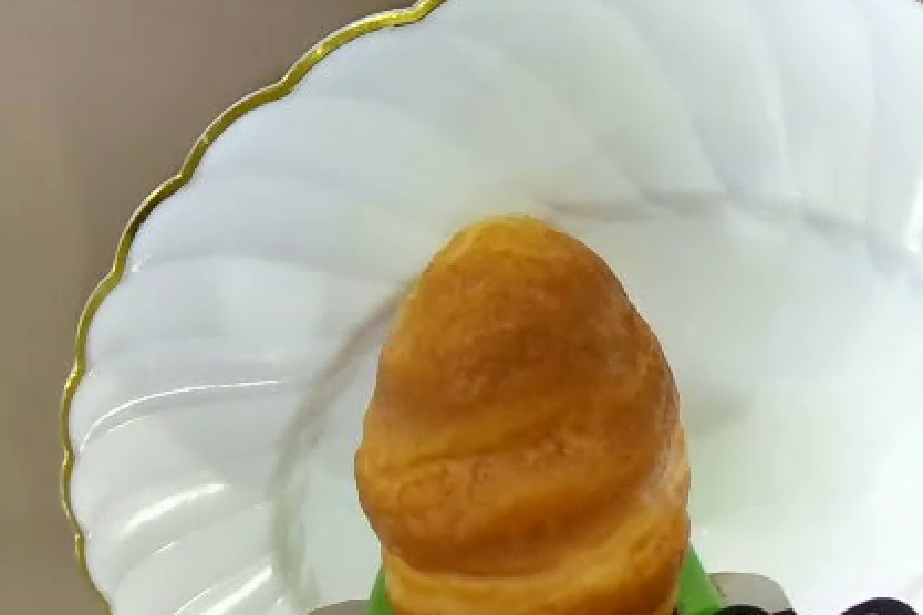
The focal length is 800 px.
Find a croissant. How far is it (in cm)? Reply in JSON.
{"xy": [527, 485], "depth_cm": 9.5}
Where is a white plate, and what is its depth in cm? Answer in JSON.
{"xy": [826, 220], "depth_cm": 11.1}
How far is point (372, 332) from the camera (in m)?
0.12
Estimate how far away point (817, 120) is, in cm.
10.2
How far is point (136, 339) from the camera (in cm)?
11.7
